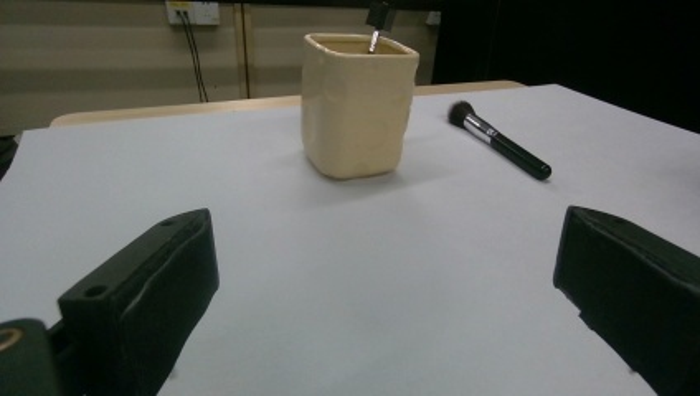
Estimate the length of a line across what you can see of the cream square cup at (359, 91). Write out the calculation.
Real size ~ 13.4 cm
Edge pixels: (355, 178), (362, 34)
Apparent size = sqrt((362 - 355)**2 + (178 - 34)**2) = 144 px
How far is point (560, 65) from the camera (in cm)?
117.9
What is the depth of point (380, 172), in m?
0.329
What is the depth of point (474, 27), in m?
1.395
